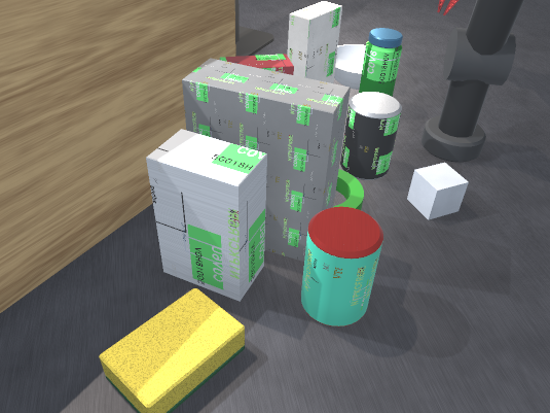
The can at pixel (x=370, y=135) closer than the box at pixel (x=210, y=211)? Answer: no
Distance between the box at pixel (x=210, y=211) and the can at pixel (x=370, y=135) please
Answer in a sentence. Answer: The distance is about 29.7 centimeters.
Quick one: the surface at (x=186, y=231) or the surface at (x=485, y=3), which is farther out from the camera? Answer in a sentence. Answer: It would be the surface at (x=485, y=3).
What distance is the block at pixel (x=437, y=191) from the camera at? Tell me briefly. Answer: About 63.6 centimeters from the camera.
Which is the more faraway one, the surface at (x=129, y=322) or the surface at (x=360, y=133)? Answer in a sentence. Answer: The surface at (x=360, y=133) is the more distant one.
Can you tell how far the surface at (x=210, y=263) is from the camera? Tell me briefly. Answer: About 52.9 centimeters from the camera.
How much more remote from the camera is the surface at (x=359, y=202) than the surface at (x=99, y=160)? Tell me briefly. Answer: 9.0 centimeters behind.
